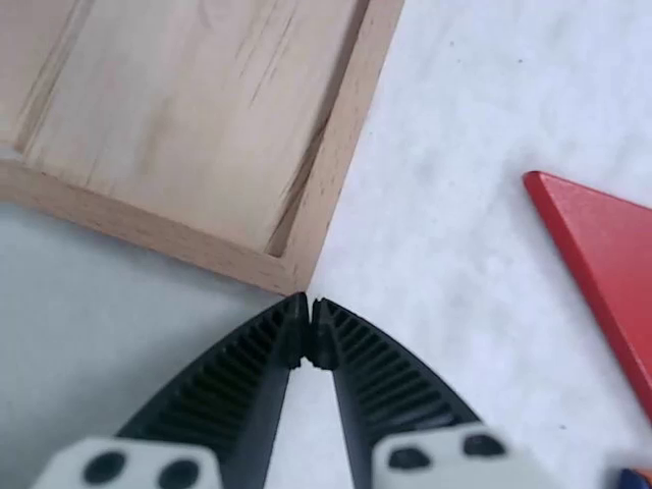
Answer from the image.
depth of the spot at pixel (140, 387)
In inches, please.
5.2 inches
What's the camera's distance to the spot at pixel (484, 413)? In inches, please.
5.7 inches
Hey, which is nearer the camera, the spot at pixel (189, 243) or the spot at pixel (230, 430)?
The spot at pixel (230, 430)
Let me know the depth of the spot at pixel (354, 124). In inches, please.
5.8 inches
